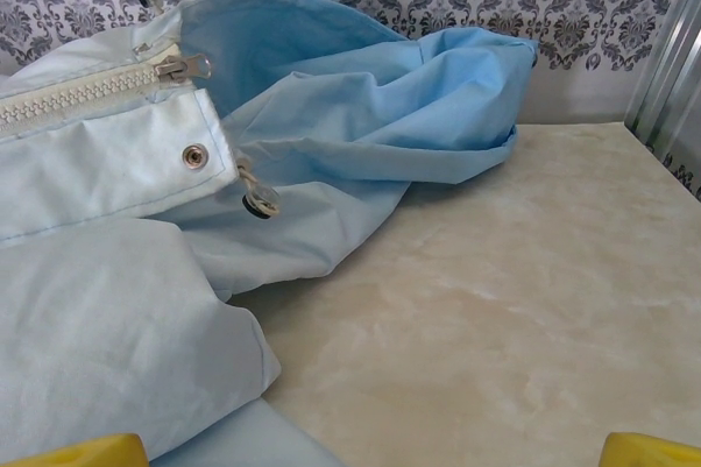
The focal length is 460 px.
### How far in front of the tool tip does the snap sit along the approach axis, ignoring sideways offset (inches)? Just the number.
5.5

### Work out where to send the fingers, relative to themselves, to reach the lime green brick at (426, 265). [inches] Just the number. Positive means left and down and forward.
not in view

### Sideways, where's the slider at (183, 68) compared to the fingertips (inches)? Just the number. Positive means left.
3.4

